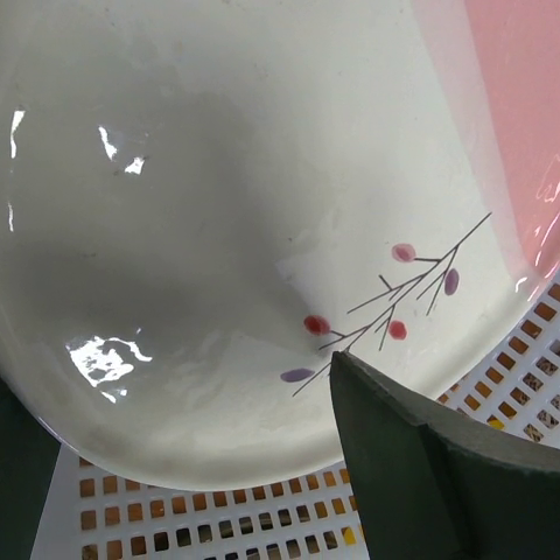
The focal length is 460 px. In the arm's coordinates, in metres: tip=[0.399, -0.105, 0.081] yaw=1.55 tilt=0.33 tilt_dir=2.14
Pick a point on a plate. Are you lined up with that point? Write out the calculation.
Plate: at (197, 233)
Spot straight below the gripper: (201, 358)
Error right in the picture ~ -0.001 m
Error up in the picture ~ 0.050 m
Picture right, in the arm's axes = (cos(yaw), sin(yaw)) = (cos(1.55), sin(1.55)) = (0.021, 1.000)
Picture up, in the arm's axes = (-sin(yaw), cos(yaw)) = (-1.000, 0.021)
Move = error right * picture right + error up * picture up = -0.001 * (0.021, 1.000) + 0.050 * (-1.000, 0.021) = (-0.050, 0.000) m
Target = tip + move = (0.399, -0.105) + (-0.050, 0.000) = (0.349, -0.105) m
Length of the move = sqrt((-0.050)**2 + 0.000**2) = 0.050 m
Lined up (within 0.02 m)? 0.050 >= 0.02, so no
